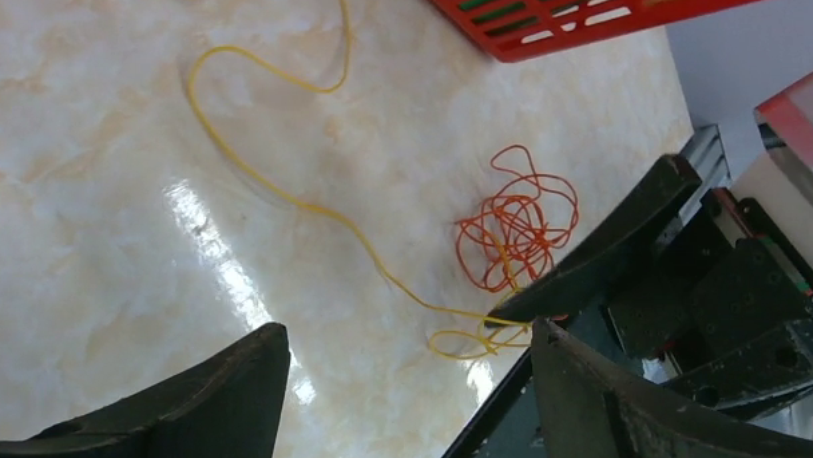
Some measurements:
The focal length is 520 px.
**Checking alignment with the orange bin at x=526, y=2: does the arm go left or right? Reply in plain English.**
Right!

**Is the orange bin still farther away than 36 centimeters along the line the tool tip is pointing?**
nope

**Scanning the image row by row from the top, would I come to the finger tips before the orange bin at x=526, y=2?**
Nope

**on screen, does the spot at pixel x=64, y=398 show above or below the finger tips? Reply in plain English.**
In the image, the spot at pixel x=64, y=398 is below the finger tips.

